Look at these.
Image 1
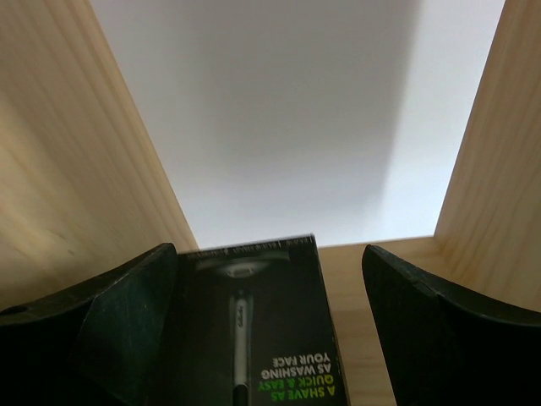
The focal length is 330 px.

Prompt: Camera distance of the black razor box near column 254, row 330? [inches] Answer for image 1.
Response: 7

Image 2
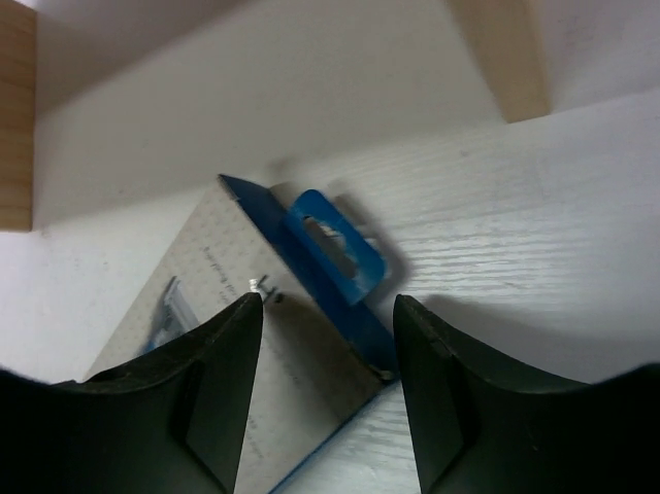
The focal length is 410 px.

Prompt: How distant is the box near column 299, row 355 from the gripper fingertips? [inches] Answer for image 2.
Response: 1

